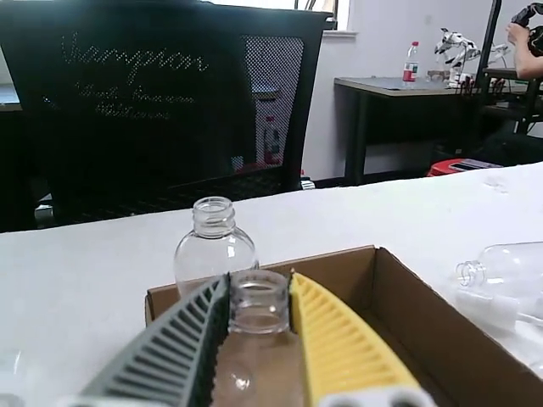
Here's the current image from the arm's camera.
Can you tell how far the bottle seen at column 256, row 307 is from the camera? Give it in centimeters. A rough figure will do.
approximately 12 cm
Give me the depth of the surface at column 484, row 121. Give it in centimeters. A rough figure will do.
approximately 232 cm
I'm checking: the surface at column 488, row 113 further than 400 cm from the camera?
no
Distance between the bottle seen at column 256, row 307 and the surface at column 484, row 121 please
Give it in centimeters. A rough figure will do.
approximately 262 cm
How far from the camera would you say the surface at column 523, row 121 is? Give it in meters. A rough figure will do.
approximately 2.03 m
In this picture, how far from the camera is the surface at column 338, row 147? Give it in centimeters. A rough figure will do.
approximately 271 cm
